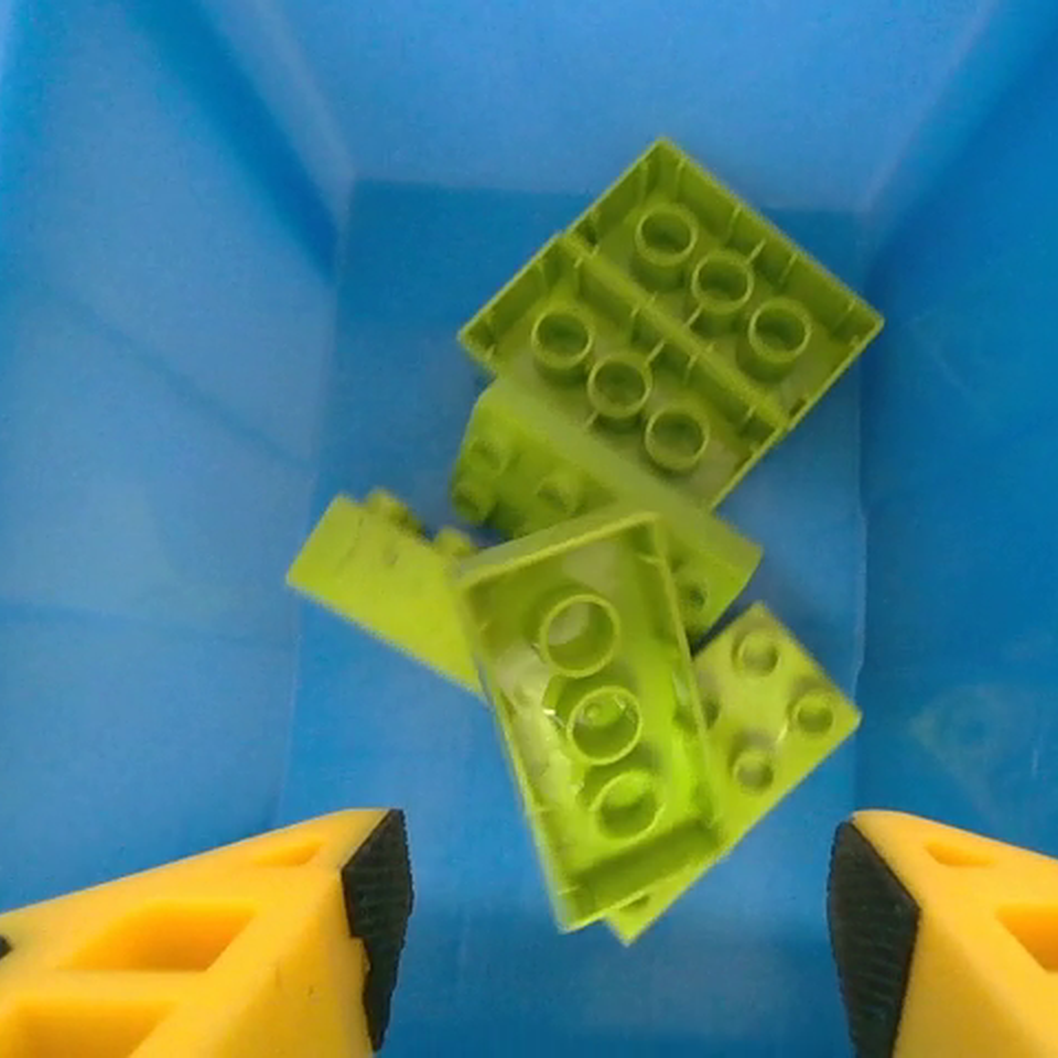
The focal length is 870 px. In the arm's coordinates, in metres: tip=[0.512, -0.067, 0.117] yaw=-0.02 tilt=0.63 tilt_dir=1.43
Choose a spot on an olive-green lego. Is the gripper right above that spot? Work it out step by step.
Olive-green lego: at (366, 563)
Spot straight below the gripper: (595, 786)
Offset right in the image ≈ -0.043 m
Offset up in the image ≈ 0.041 m
Image right, in the arm's axes = (cos(yaw), sin(yaw)) = (cos(-0.02), sin(-0.02)) = (1.000, -0.020)
Image up, in the arm's axes = (-sin(yaw), cos(yaw)) = (0.020, 1.000)
Move = offset right × image right + offset up × image up = -0.043 × (1.000, -0.020) + 0.041 × (0.020, 1.000) = (-0.042, 0.042) m
New position = tip + move = (0.512, -0.067) + (-0.042, 0.042) = (0.470, -0.025) m
Length of the move = √((-0.042)² + 0.042²) = 0.059 m
Lined up (within 0.02 m)? 0.059 ≥ 0.02, so no
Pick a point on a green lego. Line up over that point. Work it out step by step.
Green lego: at (567, 607)
Spot straight below the gripper: (595, 786)
Offset right in the image ≈ -0.005 m
Offset up in the image ≈ 0.031 m
Image right, in the arm's axes = (cos(yaw), sin(yaw)) = (cos(-0.02), sin(-0.02)) = (1.000, -0.020)
Image up, in the arm's axes = (-sin(yaw), cos(yaw)) = (0.020, 1.000)
Move = offset right × image right + offset up × image up = -0.005 × (1.000, -0.020) + 0.031 × (0.020, 1.000) = (-0.004, 0.031) m
New position = tip + move = (0.512, -0.067) + (-0.004, 0.031) = (0.508, -0.036) m
Length of the move = √((-0.004)² + 0.031²) = 0.031 m
Lined up already (within 0.02 m)? 0.031 ≥ 0.02, so no
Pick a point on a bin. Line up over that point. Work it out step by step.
Bin: at (214, 225)
Spot straight below the gripper: (595, 786)
Offset right in the image ≈ -0.064 m
Offset up in the image ≈ 0.095 m
Image right, in the arm's axes = (cos(yaw), sin(yaw)) = (cos(-0.02), sin(-0.02)) = (1.000, -0.020)
Image up, in the arm's axes = (-sin(yaw), cos(yaw)) = (0.020, 1.000)
Move = offset right × image right + offset up × image up = -0.064 × (1.000, -0.020) + 0.095 × (0.020, 1.000) = (-0.062, 0.096) m
New position = tip + move = (0.512, -0.067) + (-0.062, 0.096) = (0.450, 0.029) m
Length of the move = √((-0.062)² + 0.096²) = 0.114 m
Lined up already (within 0.02 m)? 0.114 ≥ 0.02, so no
